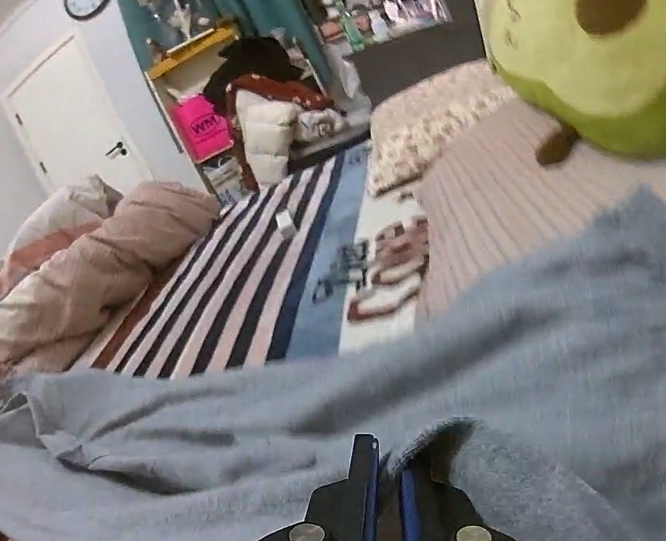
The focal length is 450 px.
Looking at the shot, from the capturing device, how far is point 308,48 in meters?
2.564

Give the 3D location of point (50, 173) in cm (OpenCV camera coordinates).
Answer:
(-232.8, -87.3, 310.1)

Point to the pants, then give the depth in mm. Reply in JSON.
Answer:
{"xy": [536, 363], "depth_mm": 177}

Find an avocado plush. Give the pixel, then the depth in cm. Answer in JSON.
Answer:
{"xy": [624, 29], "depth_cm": 29.4}

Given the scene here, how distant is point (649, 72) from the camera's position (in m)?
0.283

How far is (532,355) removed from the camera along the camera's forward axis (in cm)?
18.2

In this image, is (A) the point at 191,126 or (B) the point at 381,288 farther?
(A) the point at 191,126

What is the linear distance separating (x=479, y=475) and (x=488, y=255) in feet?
0.850

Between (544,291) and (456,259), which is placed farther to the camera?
(456,259)

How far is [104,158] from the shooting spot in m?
3.051

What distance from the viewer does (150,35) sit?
98.90 inches

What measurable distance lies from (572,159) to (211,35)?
265.6 cm

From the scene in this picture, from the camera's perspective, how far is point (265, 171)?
1948 mm

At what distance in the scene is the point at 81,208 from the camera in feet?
3.189

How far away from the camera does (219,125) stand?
2655 millimetres

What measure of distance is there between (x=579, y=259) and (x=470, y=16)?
50.29 inches

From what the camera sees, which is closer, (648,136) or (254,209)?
(648,136)

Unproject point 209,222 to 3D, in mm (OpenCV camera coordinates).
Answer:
(-329, -132, 1163)

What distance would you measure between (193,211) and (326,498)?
1105mm
